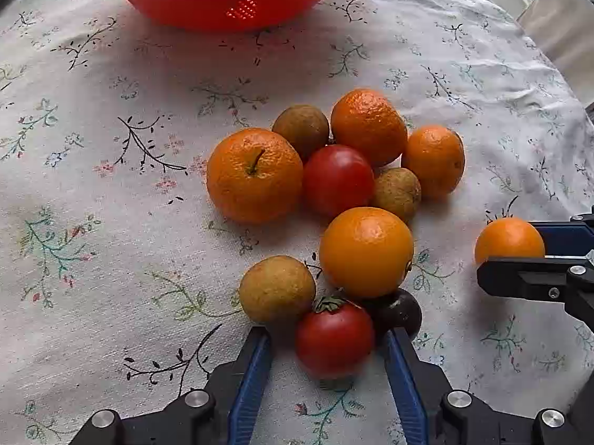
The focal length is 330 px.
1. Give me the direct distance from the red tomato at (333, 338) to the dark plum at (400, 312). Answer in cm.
3.2 centimeters
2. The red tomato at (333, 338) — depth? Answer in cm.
11.0 centimeters
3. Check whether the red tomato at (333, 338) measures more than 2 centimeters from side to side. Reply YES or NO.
YES
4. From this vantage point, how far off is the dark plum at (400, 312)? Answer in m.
0.127 meters
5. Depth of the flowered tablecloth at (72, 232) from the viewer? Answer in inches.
4.2 inches
